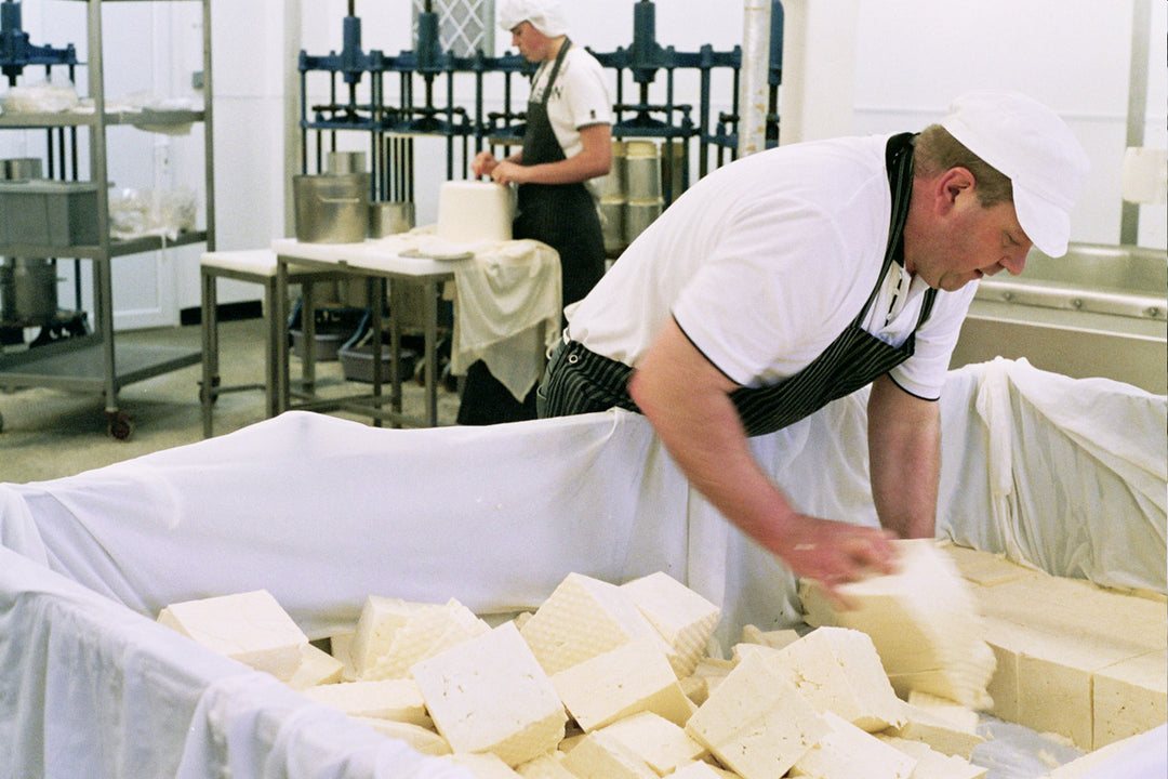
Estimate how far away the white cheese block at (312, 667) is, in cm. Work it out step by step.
Edges: (298, 664), (341, 680)
Real size ≈ 6.0 cm
Apparent size = √((341 - 298)² + (680 - 664)²) = 46 px
Focal length ≈ 1290 px
Distance = focal length · real size / apparent size = 1290 · 6.0 / 46 = 168.3 cm
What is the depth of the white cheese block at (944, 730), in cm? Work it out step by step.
Edges: (906, 716), (982, 739)
Real size ≈ 11.0 cm
Apparent size = √((982 - 906)² + (739 - 716)²) = 79 px
Distance = focal length · real size / apparent size = 1290 · 11.0 / 79 = 179.6 cm
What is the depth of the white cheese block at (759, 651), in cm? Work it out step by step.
Edges: (732, 658), (776, 649)
Real size ≈ 6.7 cm
Apparent size = √((776 - 732)² + (658 - 649)²) = 45 px
Distance = focal length · real size / apparent size = 1290 · 6.7 / 45 = 192.1 cm
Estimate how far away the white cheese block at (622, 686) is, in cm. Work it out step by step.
Edges: (572, 717), (676, 673)
Real size ≈ 14.7 cm
Apparent size = √((676 - 572)² + (717 - 673)²) = 113 px
Distance = focal length · real size / apparent size = 1290 · 14.7 / 113 = 167.8 cm
